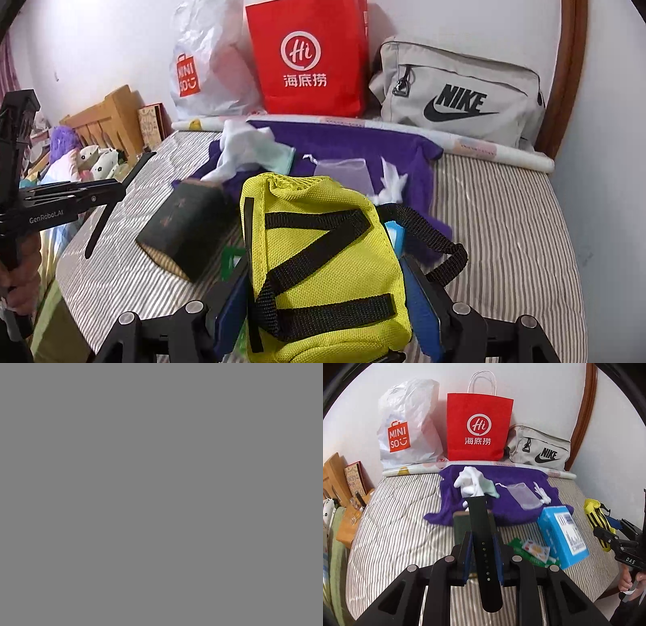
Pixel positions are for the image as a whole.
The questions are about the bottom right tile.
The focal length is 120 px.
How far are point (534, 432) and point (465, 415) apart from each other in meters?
0.286

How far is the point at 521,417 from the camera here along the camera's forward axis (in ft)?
1.519

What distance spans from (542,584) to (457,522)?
181mm

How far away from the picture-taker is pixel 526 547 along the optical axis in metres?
0.244

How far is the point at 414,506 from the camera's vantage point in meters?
0.303

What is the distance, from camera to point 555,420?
1.554 ft

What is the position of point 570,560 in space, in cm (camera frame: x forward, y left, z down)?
(18.8, -18.3, 11.6)

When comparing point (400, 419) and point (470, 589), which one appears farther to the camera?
point (400, 419)

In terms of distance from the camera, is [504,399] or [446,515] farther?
[504,399]

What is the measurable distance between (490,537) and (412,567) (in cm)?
8.1

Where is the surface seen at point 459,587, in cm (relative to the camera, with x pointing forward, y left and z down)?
(19.2, 4.3, 15.7)

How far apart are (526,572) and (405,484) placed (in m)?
0.424

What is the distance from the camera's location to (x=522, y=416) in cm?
46.1

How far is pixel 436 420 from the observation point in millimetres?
364

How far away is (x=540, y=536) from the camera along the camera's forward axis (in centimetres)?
29.1

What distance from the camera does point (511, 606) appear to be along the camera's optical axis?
6.82 inches

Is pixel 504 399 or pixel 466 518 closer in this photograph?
pixel 466 518
